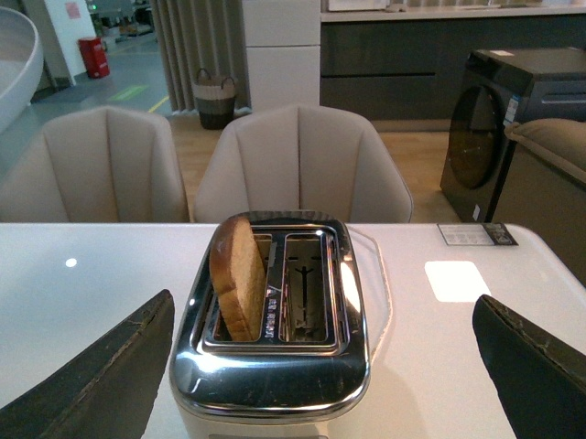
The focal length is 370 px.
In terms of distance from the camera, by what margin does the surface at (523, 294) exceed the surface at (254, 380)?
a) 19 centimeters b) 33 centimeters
b)
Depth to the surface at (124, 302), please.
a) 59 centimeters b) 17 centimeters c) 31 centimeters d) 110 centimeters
a)
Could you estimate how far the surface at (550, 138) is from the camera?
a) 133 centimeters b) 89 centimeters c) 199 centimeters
a)
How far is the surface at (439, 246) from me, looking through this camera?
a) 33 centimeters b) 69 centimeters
b)
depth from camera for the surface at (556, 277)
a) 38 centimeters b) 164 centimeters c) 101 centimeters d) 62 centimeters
d)
